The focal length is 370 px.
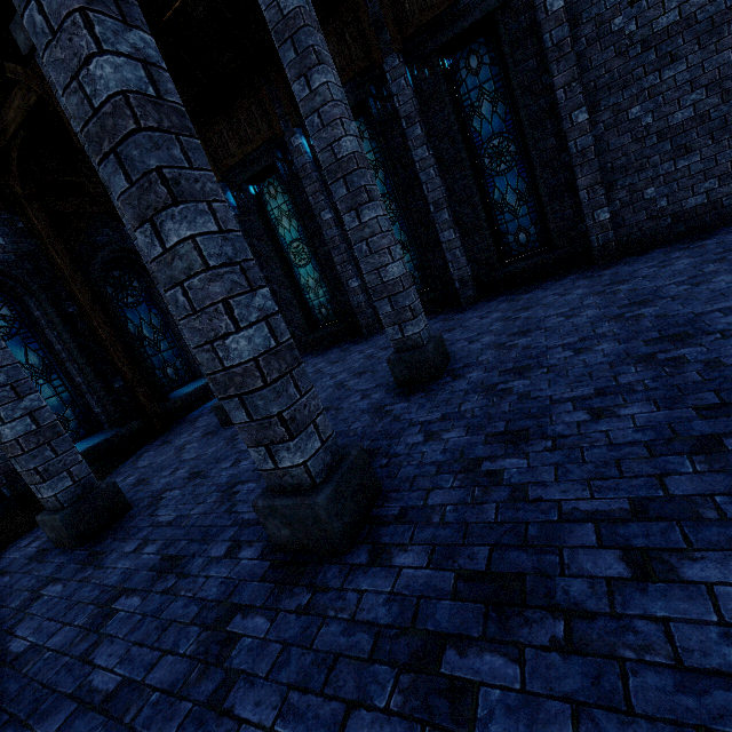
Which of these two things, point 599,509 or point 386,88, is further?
point 386,88

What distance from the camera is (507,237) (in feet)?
29.2

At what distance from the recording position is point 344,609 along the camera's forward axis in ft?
7.23

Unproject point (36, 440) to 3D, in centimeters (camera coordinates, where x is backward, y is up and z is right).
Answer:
(-443, -91, -400)

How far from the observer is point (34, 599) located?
3777 millimetres

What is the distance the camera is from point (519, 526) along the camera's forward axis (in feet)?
7.45

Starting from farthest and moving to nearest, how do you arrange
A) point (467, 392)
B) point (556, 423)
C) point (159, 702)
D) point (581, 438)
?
point (467, 392)
point (556, 423)
point (581, 438)
point (159, 702)

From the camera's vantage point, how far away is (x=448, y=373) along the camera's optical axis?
17.3 feet

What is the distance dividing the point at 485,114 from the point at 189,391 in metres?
9.95

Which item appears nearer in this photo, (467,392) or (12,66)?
(467,392)

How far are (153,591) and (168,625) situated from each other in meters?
0.58

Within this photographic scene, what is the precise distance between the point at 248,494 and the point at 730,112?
9.98m

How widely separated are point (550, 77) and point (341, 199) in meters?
5.89

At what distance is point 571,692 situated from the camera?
1.43 metres

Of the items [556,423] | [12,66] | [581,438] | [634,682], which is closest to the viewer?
[634,682]

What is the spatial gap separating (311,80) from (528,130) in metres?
5.42

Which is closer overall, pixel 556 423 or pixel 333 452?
pixel 333 452

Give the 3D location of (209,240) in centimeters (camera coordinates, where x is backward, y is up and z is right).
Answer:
(-228, 78, -97)

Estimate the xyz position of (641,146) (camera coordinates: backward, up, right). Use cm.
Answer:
(-704, 421, 529)

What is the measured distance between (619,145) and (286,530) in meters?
8.99

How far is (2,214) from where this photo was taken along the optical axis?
768 cm

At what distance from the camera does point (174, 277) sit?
234cm

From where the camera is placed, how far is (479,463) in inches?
119
